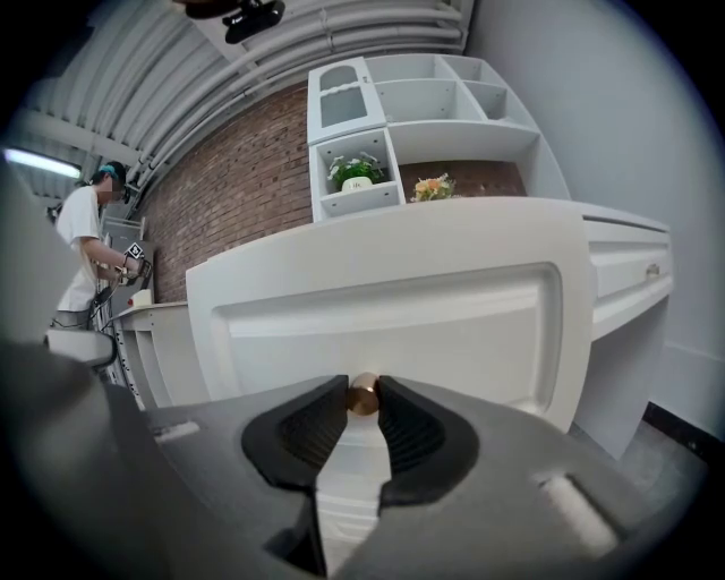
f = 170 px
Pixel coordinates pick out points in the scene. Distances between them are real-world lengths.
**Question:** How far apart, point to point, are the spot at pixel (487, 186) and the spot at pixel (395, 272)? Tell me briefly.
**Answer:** Around 104.4 cm, point to point.

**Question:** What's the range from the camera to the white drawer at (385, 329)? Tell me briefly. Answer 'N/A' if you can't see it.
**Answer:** Somewhere near 9.8 cm.

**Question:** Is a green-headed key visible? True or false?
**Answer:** False

